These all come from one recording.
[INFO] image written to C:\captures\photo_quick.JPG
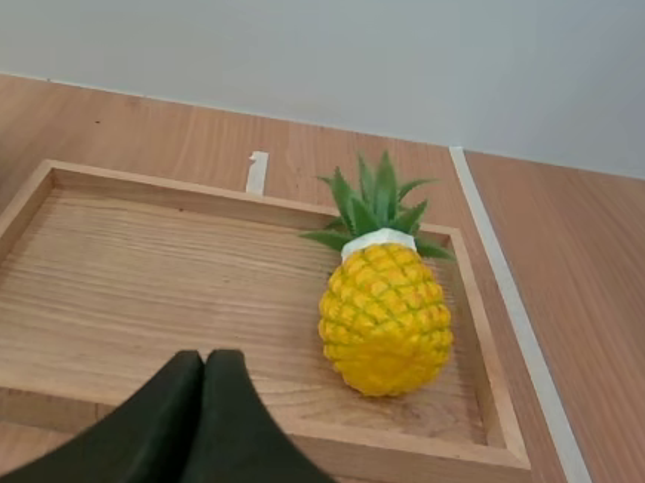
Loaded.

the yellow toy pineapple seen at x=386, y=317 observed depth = 23.9 centimetres
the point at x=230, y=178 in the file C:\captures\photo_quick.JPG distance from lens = 40.3 centimetres
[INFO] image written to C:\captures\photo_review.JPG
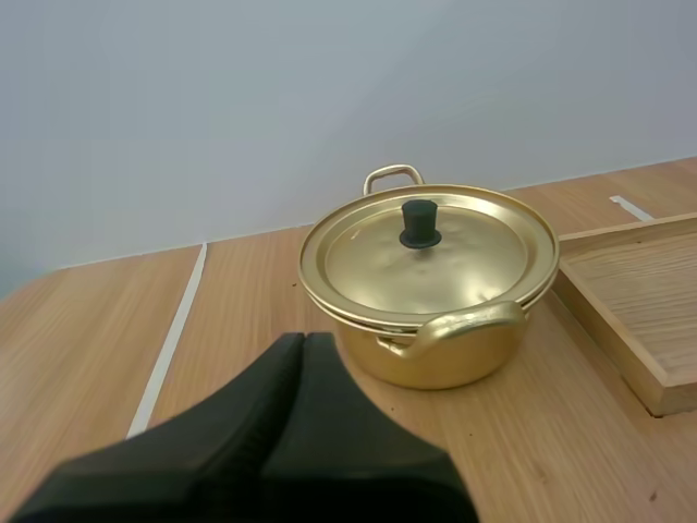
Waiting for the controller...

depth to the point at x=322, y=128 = 44.4 centimetres
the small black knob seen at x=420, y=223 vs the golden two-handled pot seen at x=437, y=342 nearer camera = The golden two-handled pot
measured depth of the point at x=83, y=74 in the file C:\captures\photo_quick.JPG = 46.0 centimetres
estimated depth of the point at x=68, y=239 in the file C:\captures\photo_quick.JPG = 31.0 centimetres
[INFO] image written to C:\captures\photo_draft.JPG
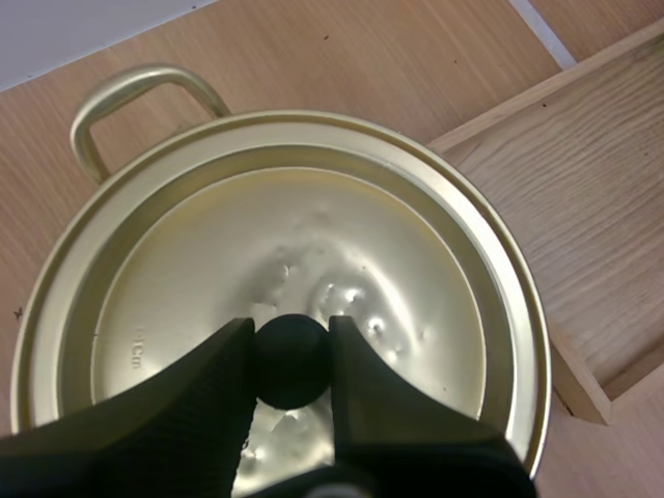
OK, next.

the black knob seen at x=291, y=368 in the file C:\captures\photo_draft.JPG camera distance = 11.5 centimetres
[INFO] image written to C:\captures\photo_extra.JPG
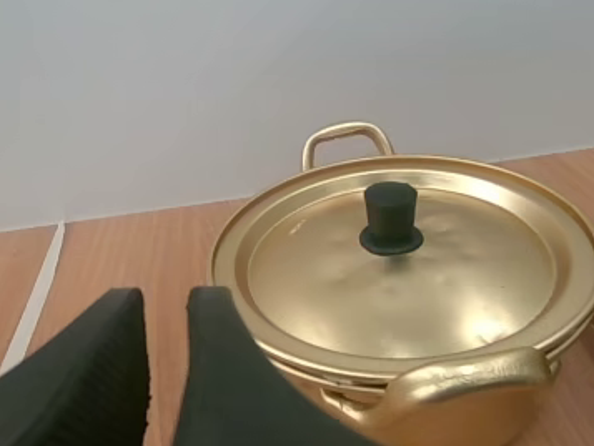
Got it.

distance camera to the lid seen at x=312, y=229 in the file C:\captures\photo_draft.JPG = 14.3 centimetres
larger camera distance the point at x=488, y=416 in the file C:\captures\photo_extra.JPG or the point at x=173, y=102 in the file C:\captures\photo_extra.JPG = The point at x=173, y=102 in the file C:\captures\photo_extra.JPG
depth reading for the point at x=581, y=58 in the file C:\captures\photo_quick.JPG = 45.7 centimetres
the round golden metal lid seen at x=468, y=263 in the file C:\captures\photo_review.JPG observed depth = 25.8 centimetres
